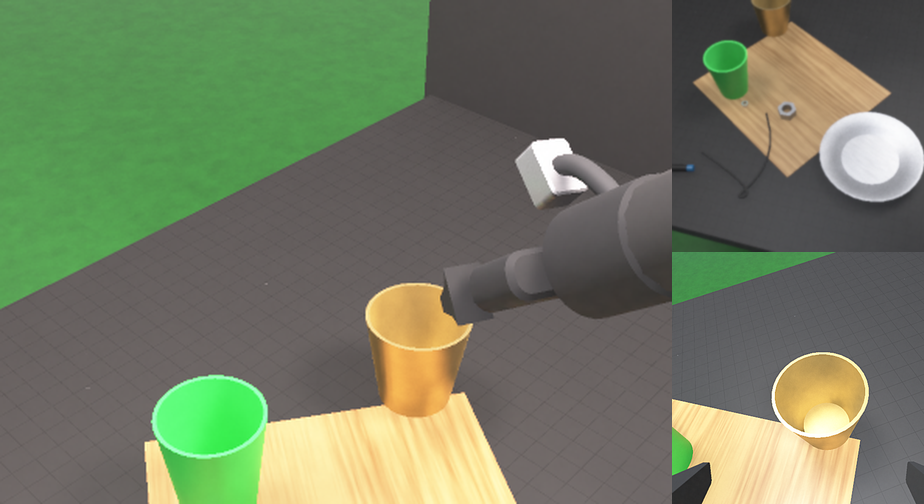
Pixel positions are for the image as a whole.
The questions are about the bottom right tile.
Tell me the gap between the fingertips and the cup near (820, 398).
approx. 19.1 cm
